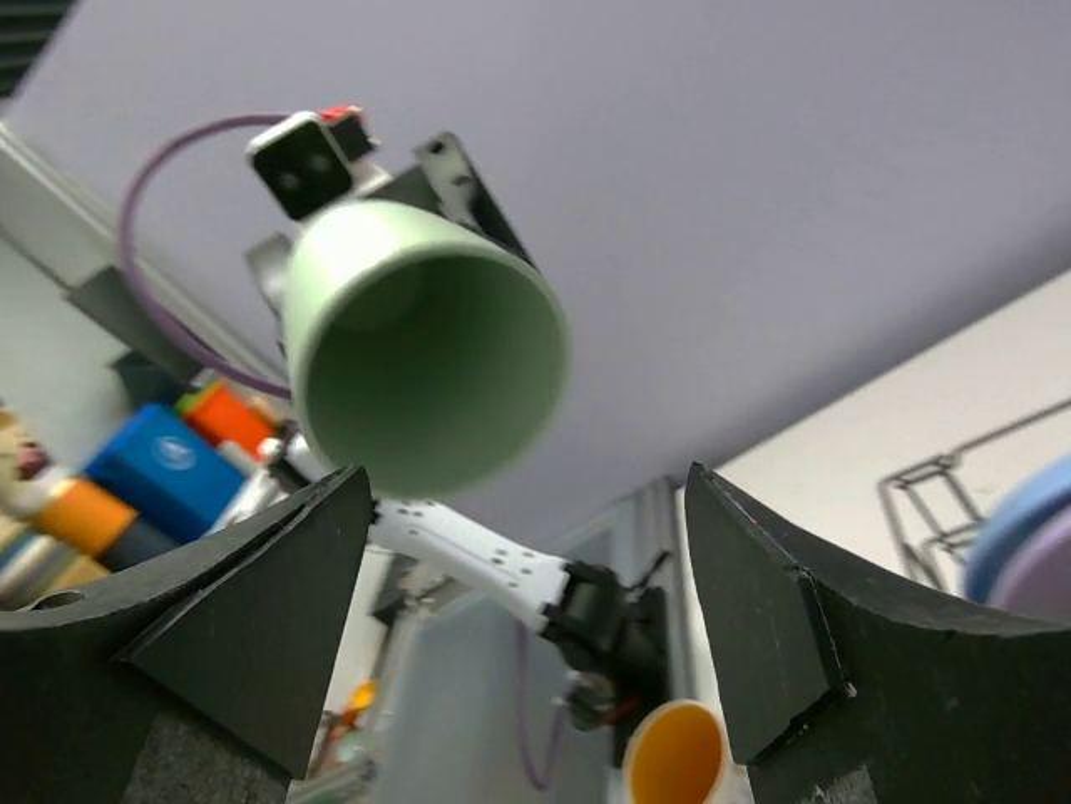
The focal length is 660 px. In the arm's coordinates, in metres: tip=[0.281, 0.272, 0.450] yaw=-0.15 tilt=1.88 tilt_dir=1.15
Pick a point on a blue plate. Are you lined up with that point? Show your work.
Blue plate: at (1043, 494)
Where the gripper would land if lowered vertically: below the image
Error right in the image ≈ 0.118 m
Error up in the image ≈ 0.123 m
Image right, in the arm's axes = (cos(yaw), sin(yaw)) = (cos(-0.15), sin(-0.15)) = (0.989, -0.149)
Image up, in the arm's axes = (-sin(yaw), cos(yaw)) = (0.149, 0.989)
Move = error right · image right + error up · image up = 0.118 · (0.989, -0.149) + 0.123 · (0.149, 0.989) = (0.135, 0.104) m
Target = tip + move = (0.281, 0.272) + (0.135, 0.104) = (0.416, 0.376) m
Distance to move = √(0.135² + 0.104²) = 0.170 m
Lined up (within 0.02 m)? 0.170 ≥ 0.02, so no
